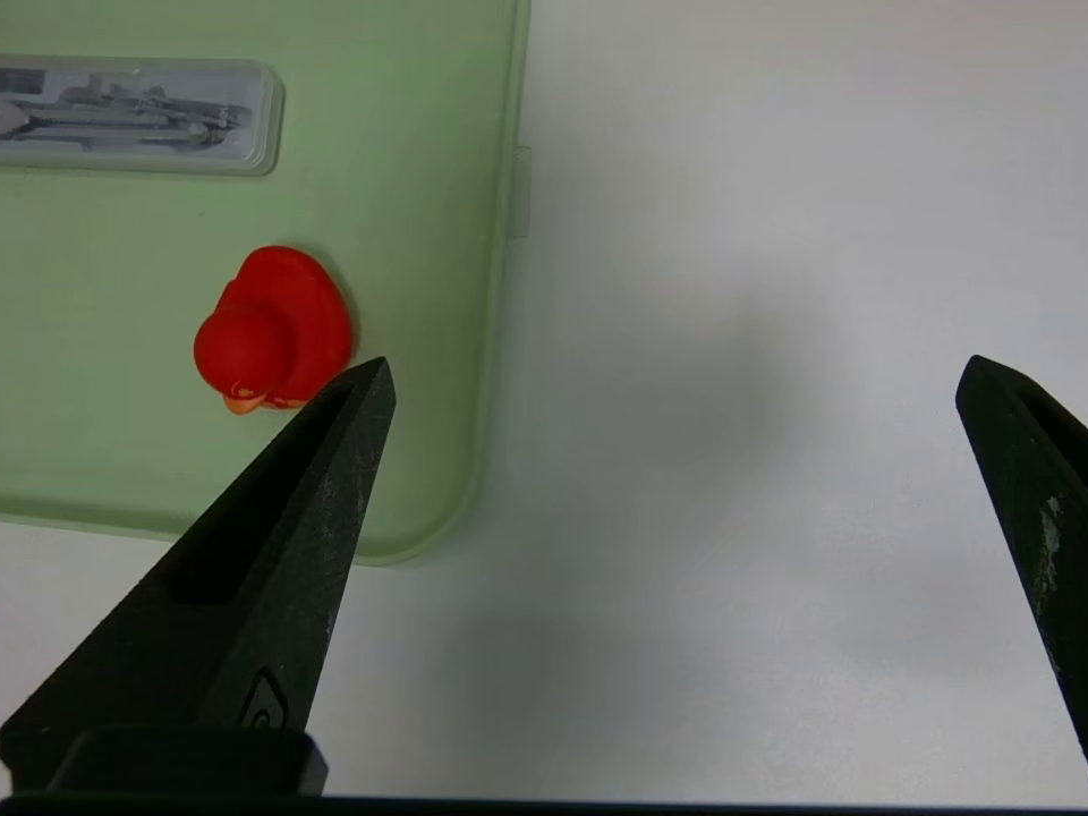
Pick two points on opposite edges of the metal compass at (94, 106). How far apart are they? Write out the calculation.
Physical size ≈ 2.1 cm
Edges: (93, 143), (95, 82)
Size in pixels = √((95 − 93)² + (143 − 82)²) = 61 px
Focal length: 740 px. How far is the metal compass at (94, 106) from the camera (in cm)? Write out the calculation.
Distance = focal length × physical size / size in pixels = 740 × 2.1 / 61 = 25.5 cm
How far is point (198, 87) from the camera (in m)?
0.248
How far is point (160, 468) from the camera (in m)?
0.251
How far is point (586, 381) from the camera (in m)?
0.235
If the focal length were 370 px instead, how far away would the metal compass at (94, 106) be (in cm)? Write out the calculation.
Distance = focal length × physical size / size in pixels = 370 × 2.1 / 61 = 12.7 cm
